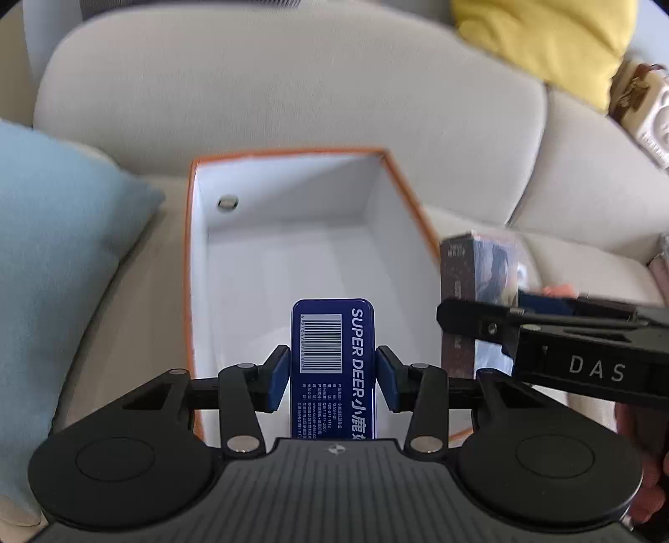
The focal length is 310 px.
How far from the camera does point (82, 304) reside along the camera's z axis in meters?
0.242

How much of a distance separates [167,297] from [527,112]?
0.554 m

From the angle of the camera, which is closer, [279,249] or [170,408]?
[170,408]

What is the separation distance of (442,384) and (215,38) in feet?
1.566

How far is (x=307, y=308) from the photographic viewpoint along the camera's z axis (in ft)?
0.458

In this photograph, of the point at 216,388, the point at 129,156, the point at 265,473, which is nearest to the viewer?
the point at 265,473

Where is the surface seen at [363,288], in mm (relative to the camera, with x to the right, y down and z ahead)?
(32, -2, 361)

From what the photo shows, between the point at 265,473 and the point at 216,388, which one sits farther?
the point at 216,388

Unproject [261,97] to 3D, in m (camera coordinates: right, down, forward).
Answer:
(-0.108, -0.279, 0.374)

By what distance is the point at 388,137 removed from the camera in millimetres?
423

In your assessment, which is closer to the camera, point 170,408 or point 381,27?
point 170,408

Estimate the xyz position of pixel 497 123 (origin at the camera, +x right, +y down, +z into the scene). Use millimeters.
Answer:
(241, -249, 367)

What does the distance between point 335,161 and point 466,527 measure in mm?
321

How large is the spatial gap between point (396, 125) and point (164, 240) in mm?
363

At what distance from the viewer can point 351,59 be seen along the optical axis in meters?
0.336

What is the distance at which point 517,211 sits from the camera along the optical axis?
1.545 ft

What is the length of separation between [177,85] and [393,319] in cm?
46.2

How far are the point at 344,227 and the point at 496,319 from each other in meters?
0.282

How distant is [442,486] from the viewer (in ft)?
0.158

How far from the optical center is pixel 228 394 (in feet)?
0.271

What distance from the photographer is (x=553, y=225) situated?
1.607 ft

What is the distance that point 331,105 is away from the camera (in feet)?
1.275

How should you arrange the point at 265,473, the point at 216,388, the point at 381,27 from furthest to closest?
the point at 381,27
the point at 216,388
the point at 265,473
